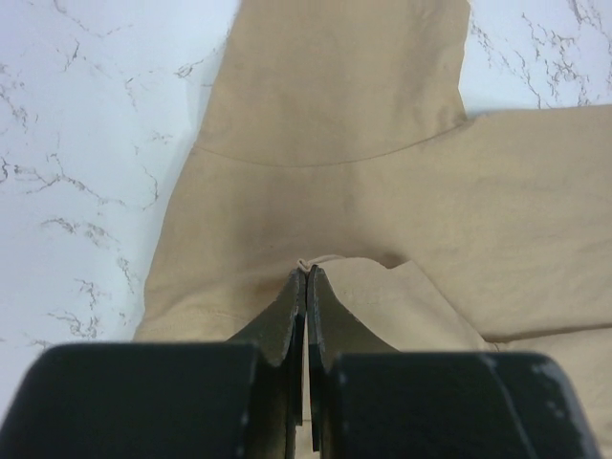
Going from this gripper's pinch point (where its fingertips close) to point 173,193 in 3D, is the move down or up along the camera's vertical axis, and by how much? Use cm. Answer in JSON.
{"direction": "up", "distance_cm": 4.4}

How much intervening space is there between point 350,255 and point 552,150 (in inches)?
7.78

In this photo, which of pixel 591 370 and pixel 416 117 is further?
pixel 591 370

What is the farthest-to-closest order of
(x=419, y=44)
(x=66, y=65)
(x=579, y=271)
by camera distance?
(x=579, y=271) > (x=419, y=44) > (x=66, y=65)

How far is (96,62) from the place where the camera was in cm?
25.4

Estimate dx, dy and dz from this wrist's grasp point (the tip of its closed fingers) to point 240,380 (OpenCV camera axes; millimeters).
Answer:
(-5, -5, -116)

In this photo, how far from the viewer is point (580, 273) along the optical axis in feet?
1.042

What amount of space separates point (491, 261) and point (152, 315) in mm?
262

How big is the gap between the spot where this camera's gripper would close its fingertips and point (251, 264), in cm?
12.8

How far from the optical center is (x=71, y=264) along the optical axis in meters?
0.249

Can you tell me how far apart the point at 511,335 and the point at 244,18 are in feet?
1.060

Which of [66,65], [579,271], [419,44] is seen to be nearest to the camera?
[66,65]

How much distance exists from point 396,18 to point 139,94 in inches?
7.98

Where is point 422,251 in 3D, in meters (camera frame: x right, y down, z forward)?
(0.086, 0.016, 0.293)

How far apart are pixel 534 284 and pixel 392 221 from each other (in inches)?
5.32

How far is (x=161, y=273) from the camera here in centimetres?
25.8

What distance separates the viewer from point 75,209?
250mm

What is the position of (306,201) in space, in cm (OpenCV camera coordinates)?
(-0.4, -2.2, 27.8)

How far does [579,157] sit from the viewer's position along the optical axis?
31.9 cm

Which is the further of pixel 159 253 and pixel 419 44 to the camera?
pixel 419 44

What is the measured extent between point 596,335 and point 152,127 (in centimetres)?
39.6

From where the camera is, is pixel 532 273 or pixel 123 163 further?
pixel 532 273

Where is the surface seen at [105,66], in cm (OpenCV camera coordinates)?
(-14.1, -11.3, 25.5)

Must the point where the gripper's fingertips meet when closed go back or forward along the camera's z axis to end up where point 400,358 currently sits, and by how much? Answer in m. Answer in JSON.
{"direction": "back", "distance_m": 0.116}

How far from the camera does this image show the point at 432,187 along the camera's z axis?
295 mm

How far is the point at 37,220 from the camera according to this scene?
24.6 cm

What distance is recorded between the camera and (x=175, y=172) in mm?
262
